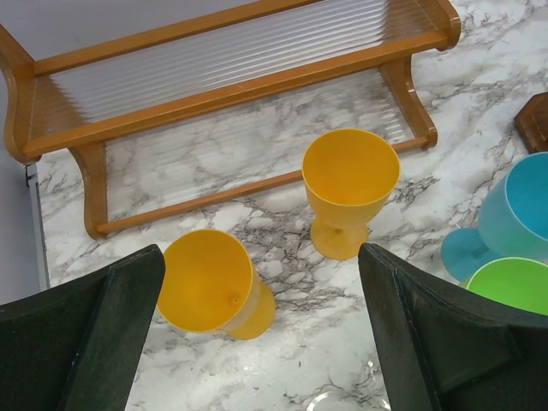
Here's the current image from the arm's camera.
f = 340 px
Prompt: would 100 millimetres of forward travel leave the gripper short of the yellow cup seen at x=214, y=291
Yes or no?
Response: No

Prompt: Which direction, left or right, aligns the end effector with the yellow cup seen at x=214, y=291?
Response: Left

